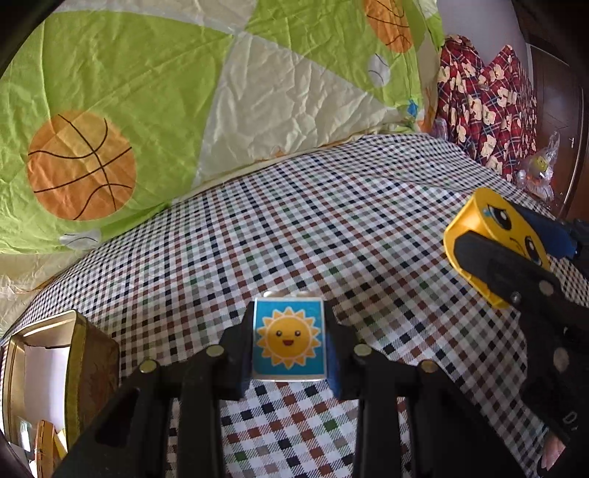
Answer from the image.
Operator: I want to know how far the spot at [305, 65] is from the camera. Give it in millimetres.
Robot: 234 mm.
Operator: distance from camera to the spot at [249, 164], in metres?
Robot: 0.301 m.
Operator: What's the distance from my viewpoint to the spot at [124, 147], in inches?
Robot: 7.5 in.
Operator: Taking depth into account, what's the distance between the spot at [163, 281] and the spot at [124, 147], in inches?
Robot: 6.5 in.
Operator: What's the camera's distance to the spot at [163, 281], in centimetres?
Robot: 19.2 cm.
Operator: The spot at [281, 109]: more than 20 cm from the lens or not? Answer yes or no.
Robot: Yes.
